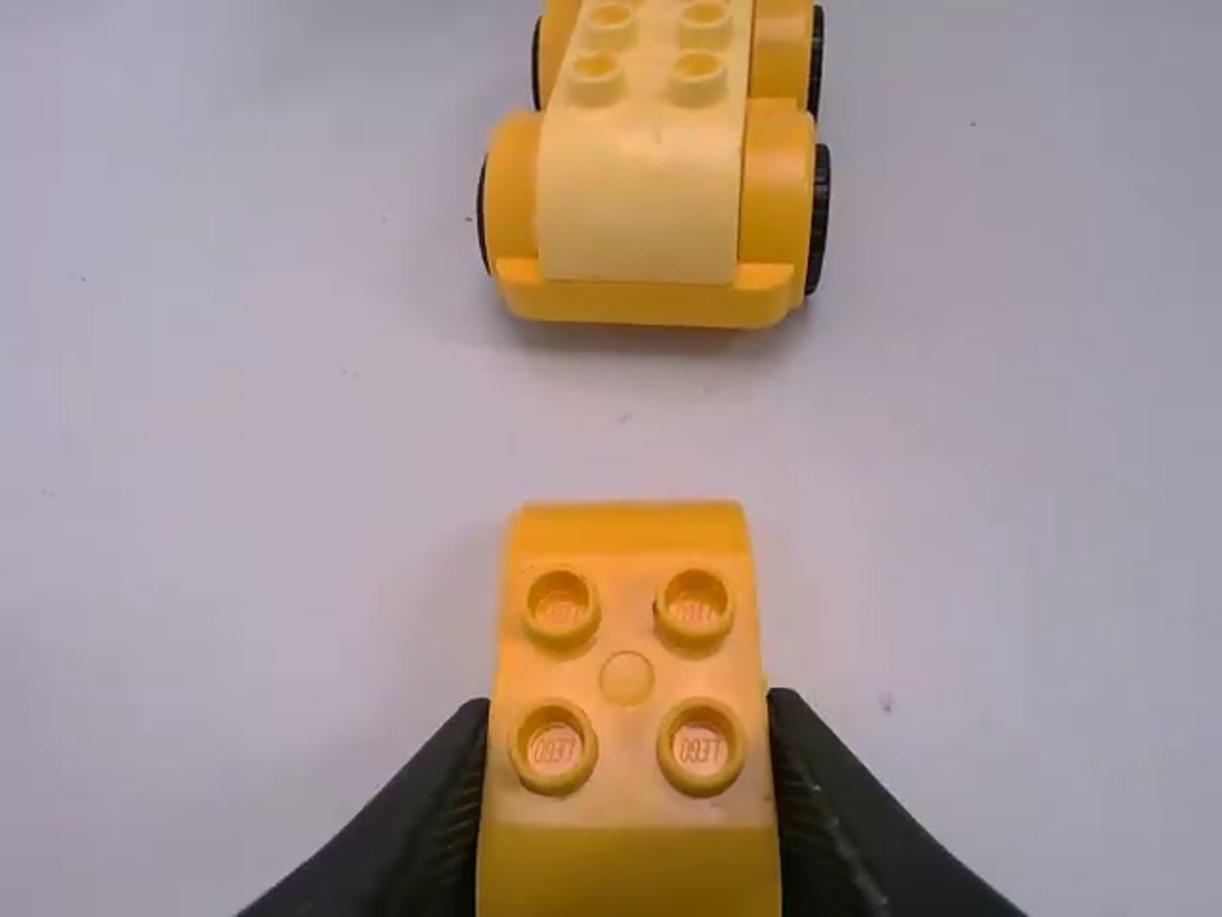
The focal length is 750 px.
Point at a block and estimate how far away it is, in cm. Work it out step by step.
Position in the image: (629, 673)
Edge pixels: (491, 709), (764, 709)
Apparent span = 764 - 491 = 273 px
Real span ≈ 3.2 cm
Depth = focal length · real span / apparent span = 750 · 3.2 / 273 = 8.8 cm
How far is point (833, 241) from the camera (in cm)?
15.4
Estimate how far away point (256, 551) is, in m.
0.12
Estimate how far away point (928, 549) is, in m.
0.12
